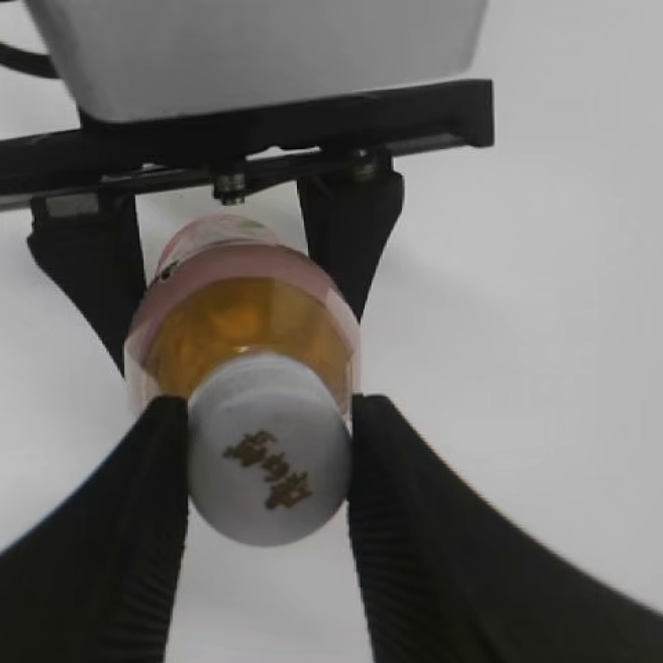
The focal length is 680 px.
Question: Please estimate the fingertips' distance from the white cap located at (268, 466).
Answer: 0.3 cm

